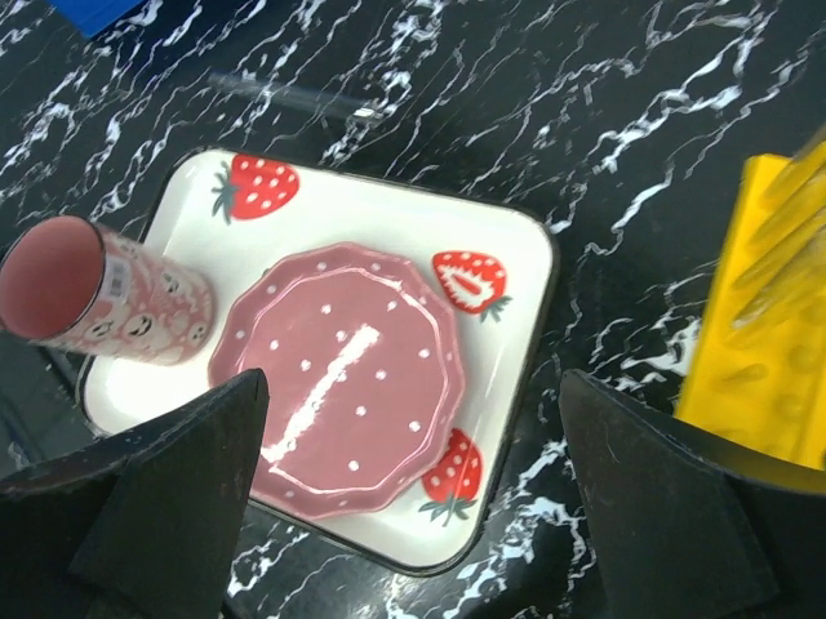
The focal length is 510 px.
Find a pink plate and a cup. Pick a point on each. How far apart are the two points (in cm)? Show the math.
Pink plate: at (351, 338), depth ≈ 37.8 cm
Cup: at (84, 289), depth ≈ 31.1 cm
Offset across the image ≈ 16.1 cm
Depth offset = 37.8 - 31.1 = 6.7 cm
Total distance = sqrt(offset across the image^2 + depth offset^2) = sqrt(16.1^2 + 6.7^2) = 17.4 cm
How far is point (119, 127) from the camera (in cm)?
50.0
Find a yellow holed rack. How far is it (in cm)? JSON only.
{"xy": [755, 386], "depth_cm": 30.6}
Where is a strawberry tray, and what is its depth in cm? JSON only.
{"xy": [260, 212], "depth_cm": 43.4}
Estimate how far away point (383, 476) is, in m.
0.347
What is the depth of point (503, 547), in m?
0.335
